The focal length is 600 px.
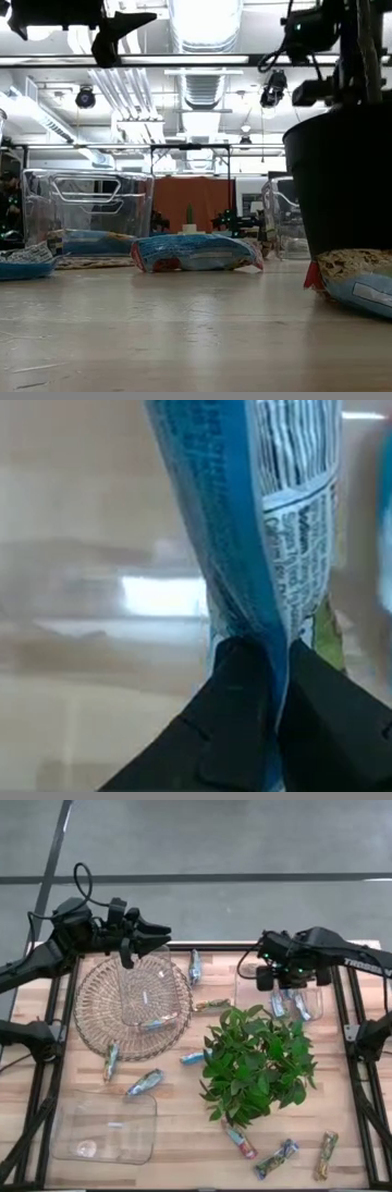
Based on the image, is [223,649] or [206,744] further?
[223,649]

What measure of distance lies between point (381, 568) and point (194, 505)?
6.35 inches

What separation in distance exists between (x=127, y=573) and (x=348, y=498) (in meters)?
0.100

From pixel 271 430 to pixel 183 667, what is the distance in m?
0.197

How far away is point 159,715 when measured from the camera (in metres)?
0.276

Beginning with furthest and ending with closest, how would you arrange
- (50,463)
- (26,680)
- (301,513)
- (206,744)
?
(26,680)
(50,463)
(301,513)
(206,744)

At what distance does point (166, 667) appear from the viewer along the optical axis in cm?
27.1

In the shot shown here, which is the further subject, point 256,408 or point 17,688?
point 17,688

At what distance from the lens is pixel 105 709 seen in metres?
0.277

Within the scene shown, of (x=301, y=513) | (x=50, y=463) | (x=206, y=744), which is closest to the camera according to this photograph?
(x=206, y=744)

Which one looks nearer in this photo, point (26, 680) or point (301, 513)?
point (301, 513)

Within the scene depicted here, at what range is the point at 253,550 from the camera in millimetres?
89

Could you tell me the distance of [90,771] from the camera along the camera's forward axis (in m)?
0.283

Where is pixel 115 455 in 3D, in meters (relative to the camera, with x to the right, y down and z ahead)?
(-0.034, -0.059, 0.252)

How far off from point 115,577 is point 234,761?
0.204m

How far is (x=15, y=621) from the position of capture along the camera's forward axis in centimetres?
26.9

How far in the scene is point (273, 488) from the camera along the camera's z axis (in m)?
0.086

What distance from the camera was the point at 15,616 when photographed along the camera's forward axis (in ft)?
0.881

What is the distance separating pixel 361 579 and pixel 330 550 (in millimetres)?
167

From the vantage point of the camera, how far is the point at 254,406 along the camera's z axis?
0.262ft

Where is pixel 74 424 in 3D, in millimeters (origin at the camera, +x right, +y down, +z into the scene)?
(-50, -71, 250)

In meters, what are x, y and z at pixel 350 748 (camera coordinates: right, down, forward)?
(0.017, 0.017, 0.067)
